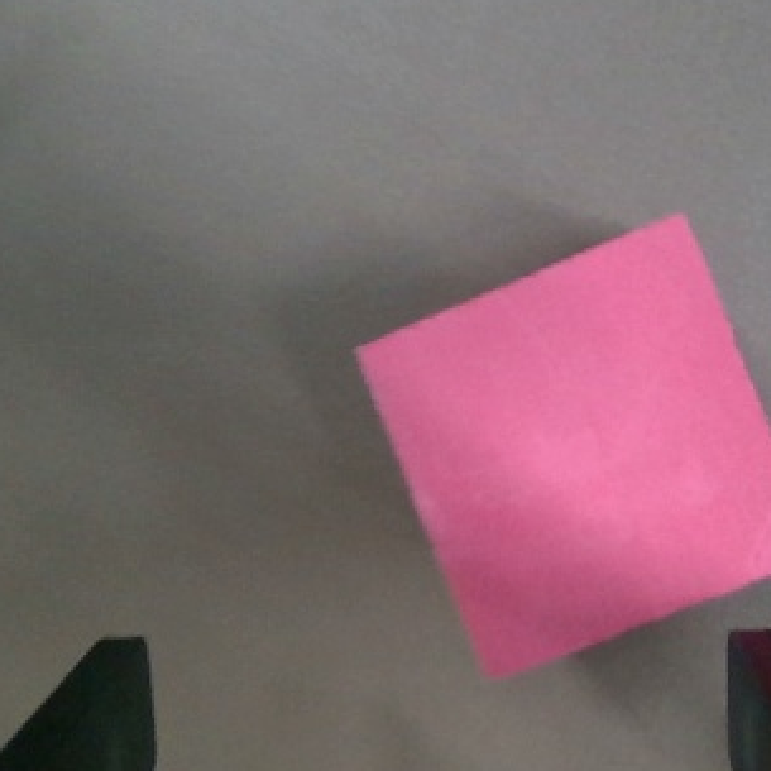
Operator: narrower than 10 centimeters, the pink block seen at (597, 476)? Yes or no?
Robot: yes
